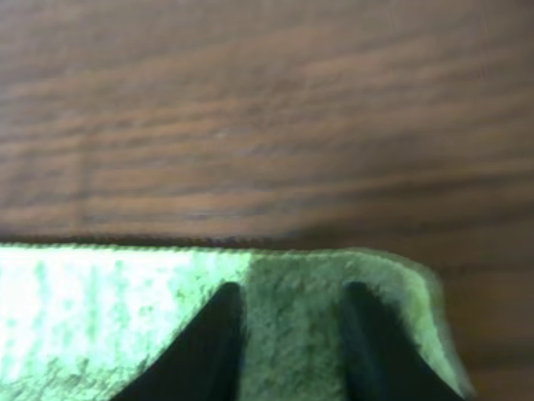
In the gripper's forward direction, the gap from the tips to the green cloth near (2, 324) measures 1.5cm.
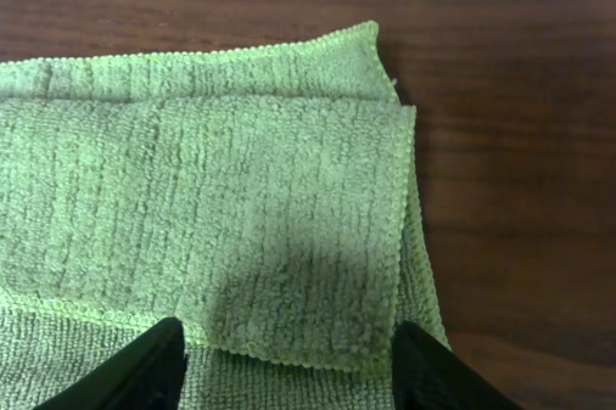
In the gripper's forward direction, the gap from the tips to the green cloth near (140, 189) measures 3.4cm.
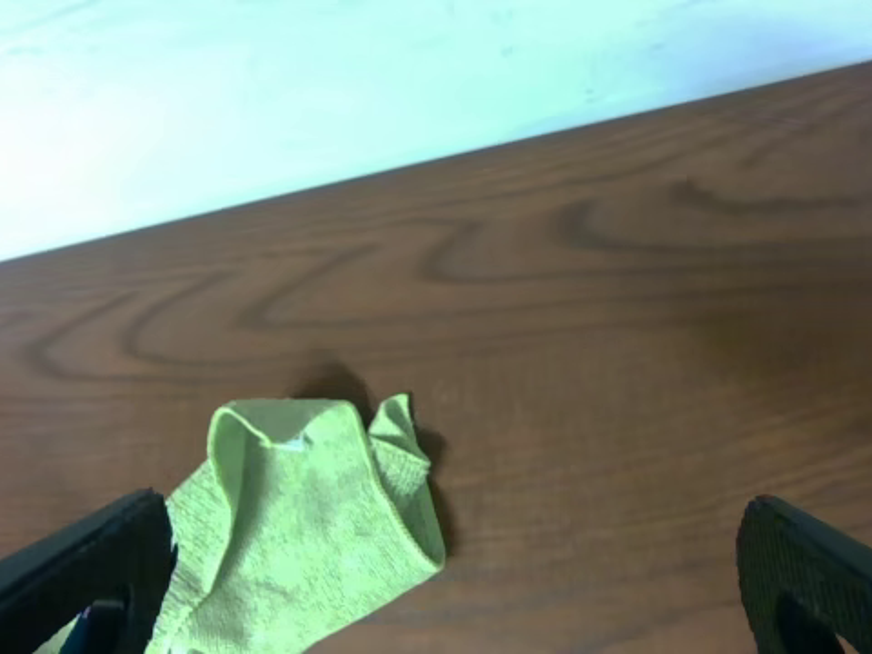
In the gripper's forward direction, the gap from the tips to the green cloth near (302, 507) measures 18.0cm.
